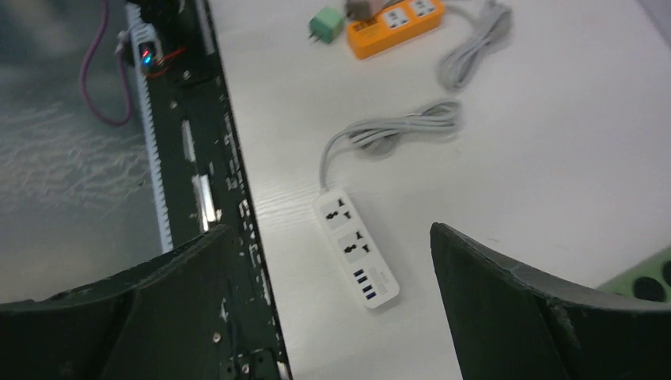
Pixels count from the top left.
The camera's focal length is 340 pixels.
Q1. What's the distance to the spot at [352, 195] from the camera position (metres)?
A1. Somewhere near 0.488 m.

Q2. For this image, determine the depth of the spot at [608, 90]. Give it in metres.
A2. It's 0.529 m away.

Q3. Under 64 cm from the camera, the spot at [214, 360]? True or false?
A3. true

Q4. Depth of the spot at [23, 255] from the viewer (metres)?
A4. The spot at [23, 255] sits about 0.469 m away.

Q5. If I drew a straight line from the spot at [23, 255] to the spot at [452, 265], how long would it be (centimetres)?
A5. roughly 58.9 cm

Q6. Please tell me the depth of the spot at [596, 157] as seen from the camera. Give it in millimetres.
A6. 499 mm.

